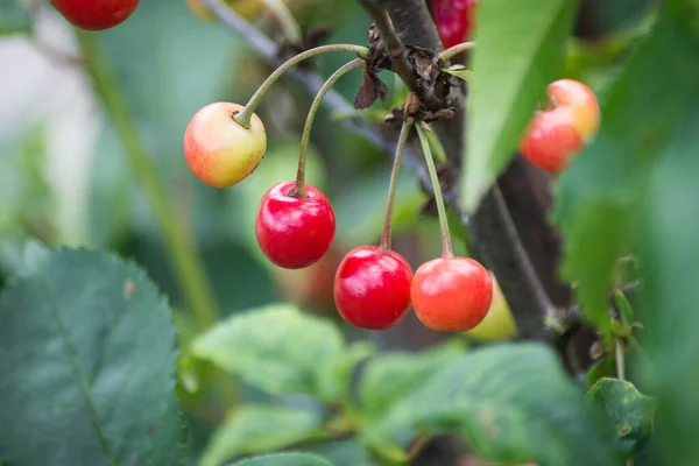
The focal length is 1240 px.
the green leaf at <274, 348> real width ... 1.0 inches
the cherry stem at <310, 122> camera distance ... 10.1 inches
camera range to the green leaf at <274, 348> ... 14.5 inches
